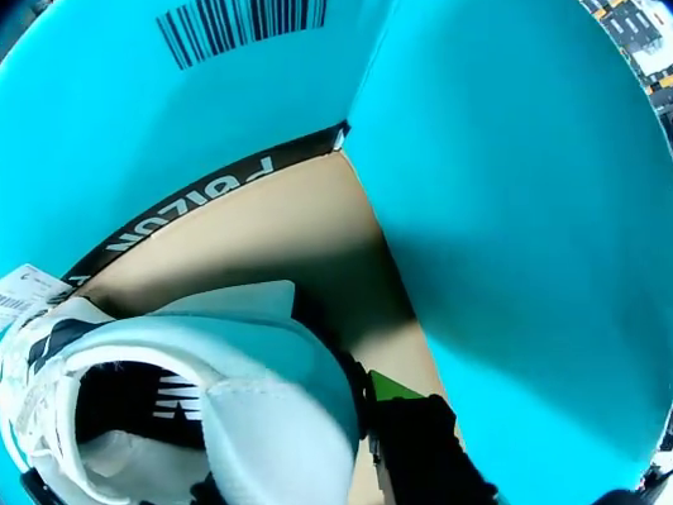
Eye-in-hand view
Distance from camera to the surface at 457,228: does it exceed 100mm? no
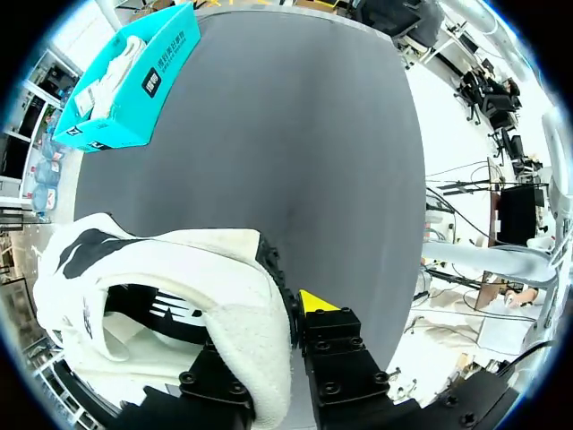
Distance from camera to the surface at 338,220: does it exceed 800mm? no
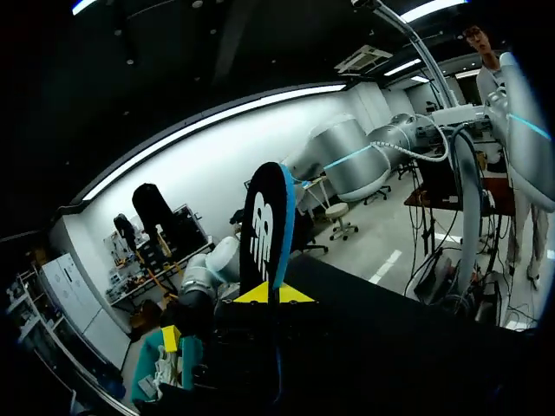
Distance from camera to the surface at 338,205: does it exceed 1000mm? yes
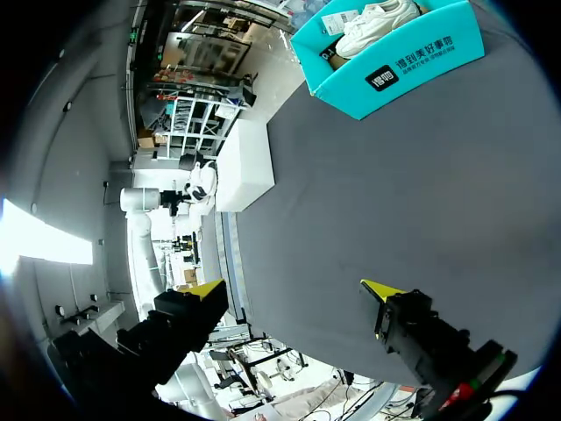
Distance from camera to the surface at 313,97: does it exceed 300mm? yes
